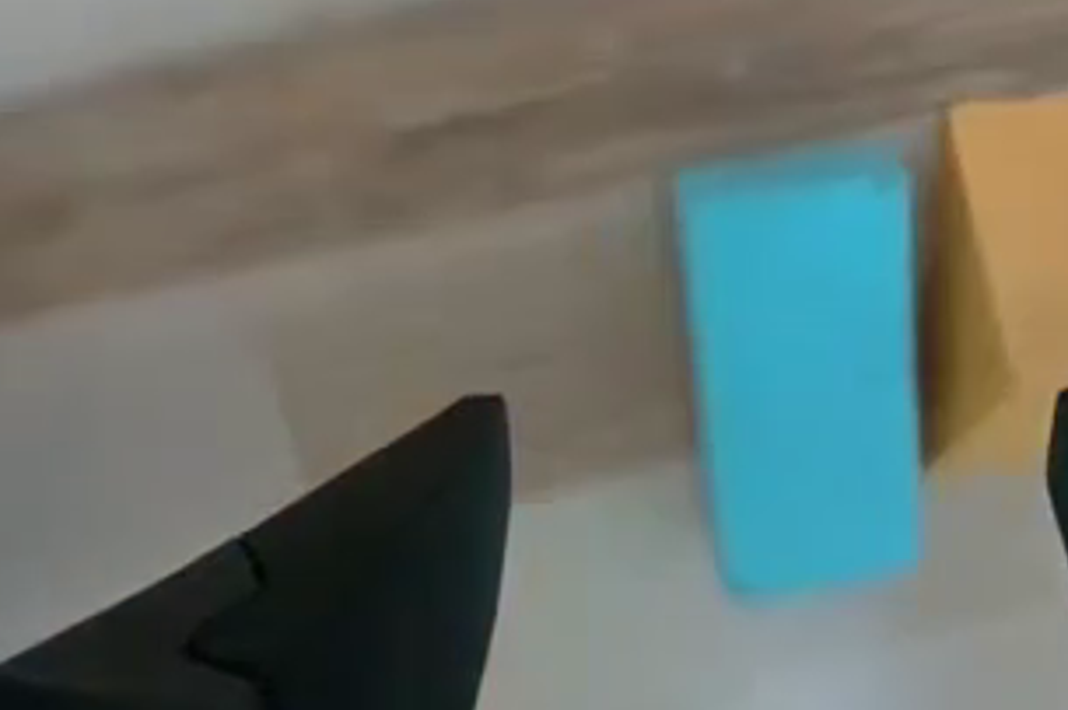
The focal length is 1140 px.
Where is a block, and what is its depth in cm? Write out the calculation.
Location: (793, 222)
Endpoints: (693, 384), (913, 361)
Apparent size = √((913 - 693)² + (384 - 361)²) = 221 px
True size ≈ 2.8 cm
Depth = focal length × true size / apparent size = 1140 × 2.8 / 221 = 14.4 cm
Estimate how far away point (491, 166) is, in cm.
14.8
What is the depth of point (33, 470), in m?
0.154
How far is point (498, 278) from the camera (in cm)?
15.4
